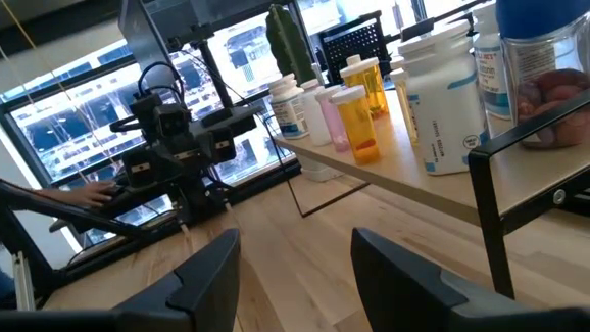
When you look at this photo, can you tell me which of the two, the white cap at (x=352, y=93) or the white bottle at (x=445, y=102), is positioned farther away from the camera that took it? The white cap.
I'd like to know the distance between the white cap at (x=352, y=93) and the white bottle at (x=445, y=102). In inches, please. 3 inches.
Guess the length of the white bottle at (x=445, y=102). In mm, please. 83 millimetres.
